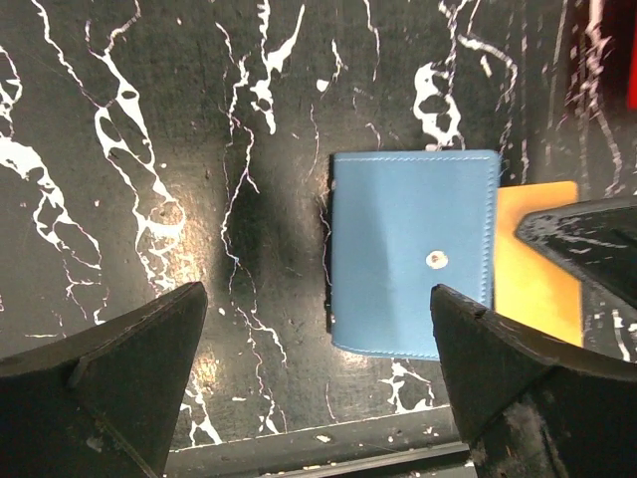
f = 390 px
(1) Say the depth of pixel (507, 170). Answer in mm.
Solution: 221 mm.
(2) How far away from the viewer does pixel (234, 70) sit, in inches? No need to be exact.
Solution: 8 in.
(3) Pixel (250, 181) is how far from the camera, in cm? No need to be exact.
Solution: 21 cm.
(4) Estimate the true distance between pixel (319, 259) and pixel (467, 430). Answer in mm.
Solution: 122 mm.
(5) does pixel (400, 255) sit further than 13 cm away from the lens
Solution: Yes.
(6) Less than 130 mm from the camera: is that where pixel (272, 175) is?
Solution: No.
